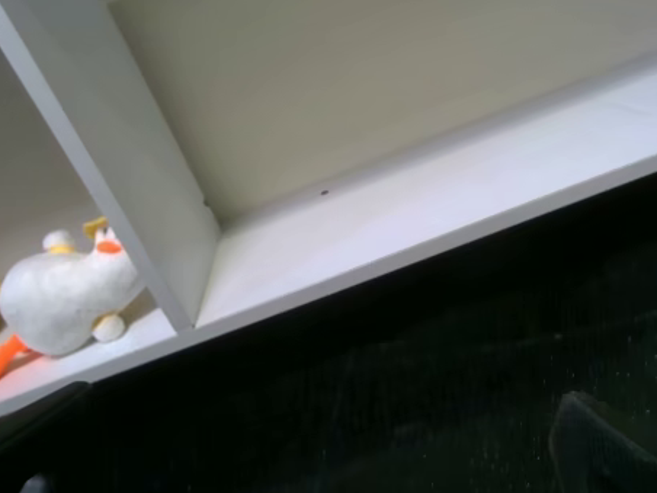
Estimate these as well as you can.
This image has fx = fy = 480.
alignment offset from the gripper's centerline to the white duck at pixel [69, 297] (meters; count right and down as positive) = (-0.19, 0.12)
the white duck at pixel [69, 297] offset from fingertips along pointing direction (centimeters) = 21
